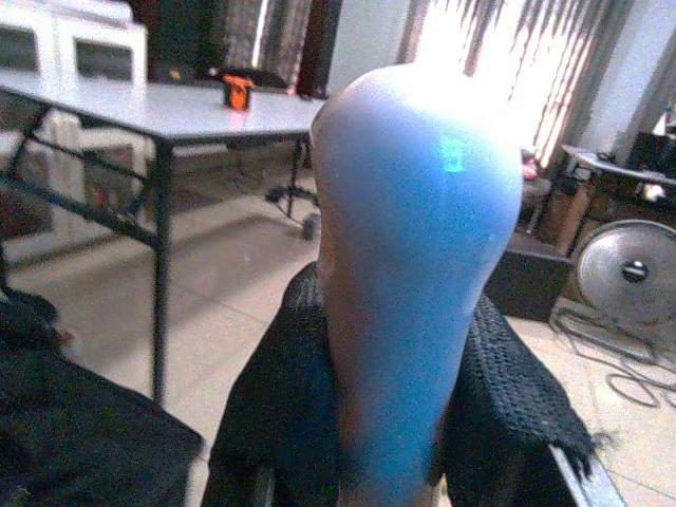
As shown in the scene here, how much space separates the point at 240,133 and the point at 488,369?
864 mm

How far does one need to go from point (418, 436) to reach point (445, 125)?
0.145 ft

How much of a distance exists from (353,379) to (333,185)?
0.027m

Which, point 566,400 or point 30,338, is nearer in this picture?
point 566,400

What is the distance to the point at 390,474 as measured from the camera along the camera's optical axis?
6.7 cm

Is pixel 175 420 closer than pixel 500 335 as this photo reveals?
No

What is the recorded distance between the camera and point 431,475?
70 mm

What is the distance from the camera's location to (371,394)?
6.1 centimetres

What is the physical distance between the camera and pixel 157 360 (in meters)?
0.916

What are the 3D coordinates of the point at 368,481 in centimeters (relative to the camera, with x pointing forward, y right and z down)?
(6.9, 0.4, 3.7)

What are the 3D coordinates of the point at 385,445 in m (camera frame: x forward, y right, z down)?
(0.064, 0.006, 0.029)

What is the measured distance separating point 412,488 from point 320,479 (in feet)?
0.059

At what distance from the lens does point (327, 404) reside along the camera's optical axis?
61 millimetres

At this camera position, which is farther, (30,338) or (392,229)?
(30,338)

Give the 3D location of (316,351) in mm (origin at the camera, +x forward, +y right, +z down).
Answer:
(63, -4, 14)

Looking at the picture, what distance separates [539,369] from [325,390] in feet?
0.106

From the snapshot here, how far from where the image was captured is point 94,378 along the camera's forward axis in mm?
814

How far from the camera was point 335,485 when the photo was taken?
0.203 feet

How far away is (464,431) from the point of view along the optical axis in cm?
6.5

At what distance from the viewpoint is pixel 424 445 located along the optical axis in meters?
0.065

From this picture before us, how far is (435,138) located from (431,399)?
0.117ft
